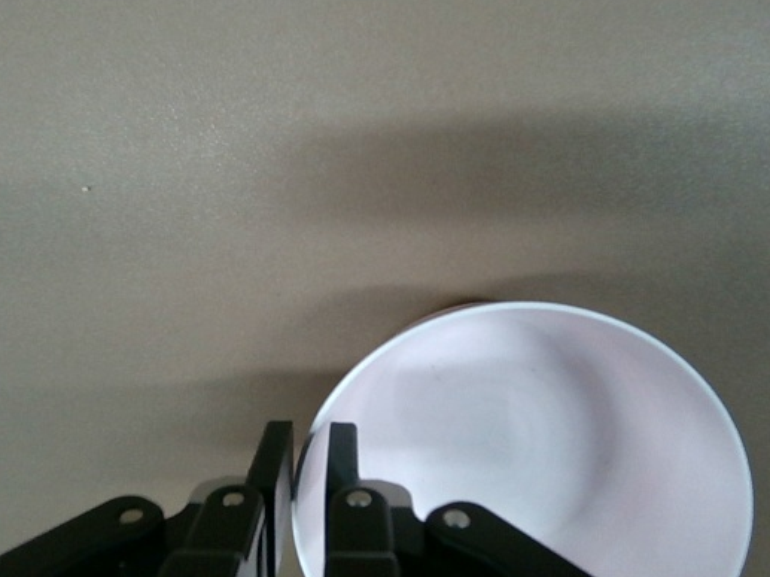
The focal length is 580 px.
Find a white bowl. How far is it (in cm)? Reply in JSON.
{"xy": [551, 415], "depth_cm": 18.0}
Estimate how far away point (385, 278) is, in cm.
18.6
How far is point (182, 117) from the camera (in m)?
0.182
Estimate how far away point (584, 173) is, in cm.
17.7
